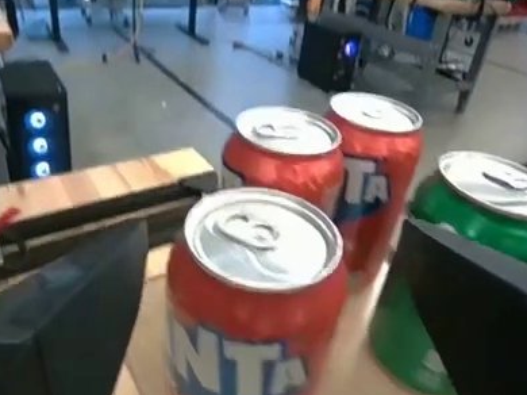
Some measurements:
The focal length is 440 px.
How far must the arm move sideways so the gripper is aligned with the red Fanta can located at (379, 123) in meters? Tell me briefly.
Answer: For the red Fanta can located at (379, 123): 0.066 meters right.
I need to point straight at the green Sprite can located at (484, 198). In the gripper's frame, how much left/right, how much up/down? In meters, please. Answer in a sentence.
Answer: Aligning the claw with the green Sprite can located at (484, 198) in the end effector's frame takes 0.091 meters right and 0.021 meters down.
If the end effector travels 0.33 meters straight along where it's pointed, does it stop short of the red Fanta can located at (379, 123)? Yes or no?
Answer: no
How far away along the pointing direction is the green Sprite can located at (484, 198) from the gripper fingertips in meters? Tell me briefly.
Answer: Still 0.072 meters.
